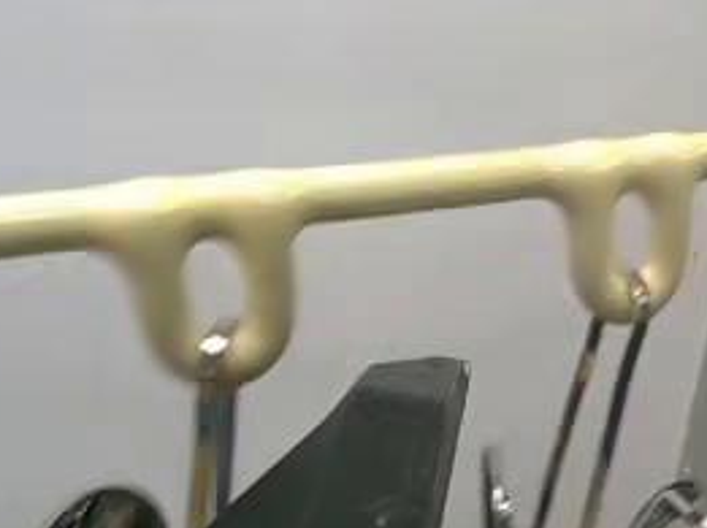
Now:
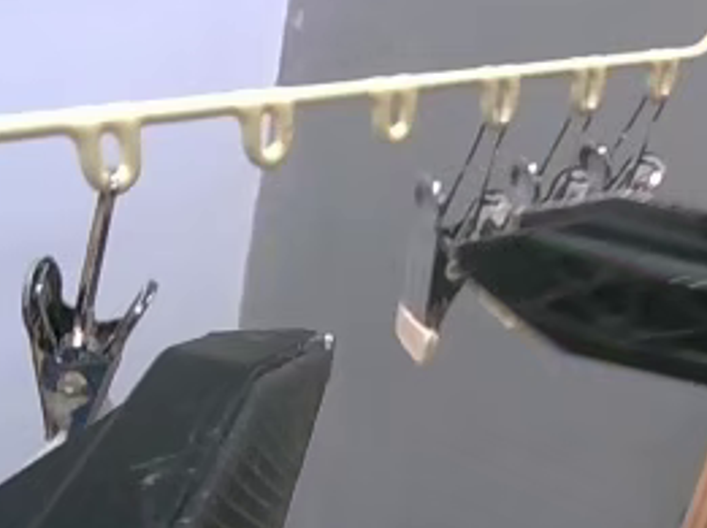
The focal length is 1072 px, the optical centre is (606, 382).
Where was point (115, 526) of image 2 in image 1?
on the gripper
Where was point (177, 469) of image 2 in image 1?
on the gripper
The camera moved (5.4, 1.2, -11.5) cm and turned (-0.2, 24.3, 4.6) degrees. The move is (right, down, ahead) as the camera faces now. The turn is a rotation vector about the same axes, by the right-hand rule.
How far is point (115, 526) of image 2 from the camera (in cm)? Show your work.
In image 1: it moves with the camera, so can't triangulate
Depth by eye ≈ 6.4 cm
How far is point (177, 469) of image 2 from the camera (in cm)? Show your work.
In image 1: it moves with the camera, so can't triangulate
Depth by eye ≈ 6.8 cm
